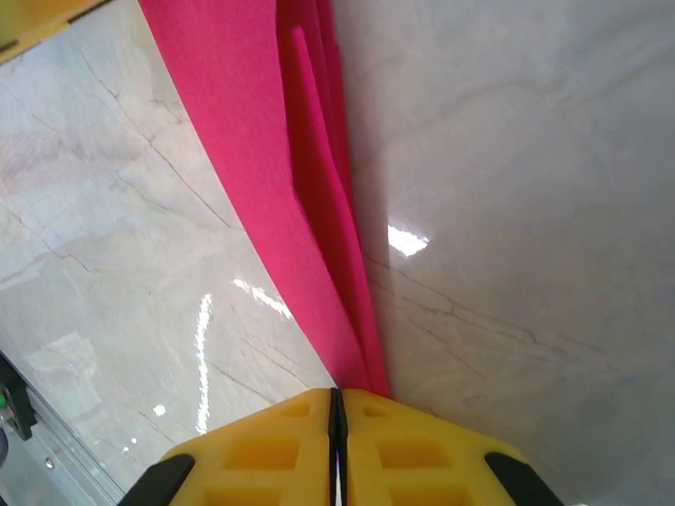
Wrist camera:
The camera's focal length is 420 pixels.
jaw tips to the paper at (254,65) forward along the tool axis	0.008 m
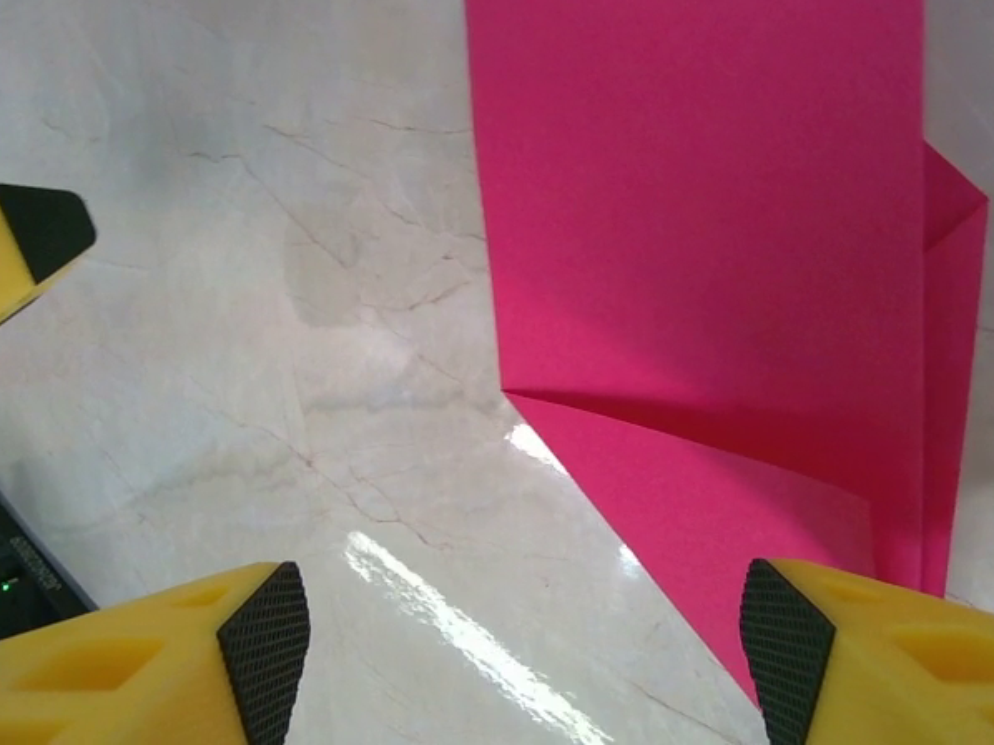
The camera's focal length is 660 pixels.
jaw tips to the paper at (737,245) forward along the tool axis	0.049 m
